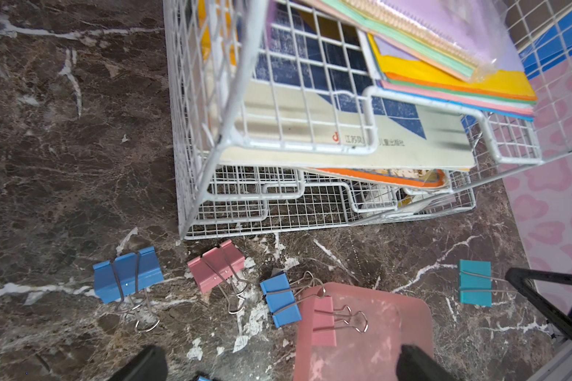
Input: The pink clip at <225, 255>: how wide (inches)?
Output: roughly 1.3 inches
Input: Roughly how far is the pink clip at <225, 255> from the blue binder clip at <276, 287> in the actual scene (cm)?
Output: roughly 7.0 centimeters
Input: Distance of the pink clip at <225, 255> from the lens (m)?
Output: roughly 0.253 meters
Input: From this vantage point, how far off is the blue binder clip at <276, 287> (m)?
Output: roughly 0.280 meters
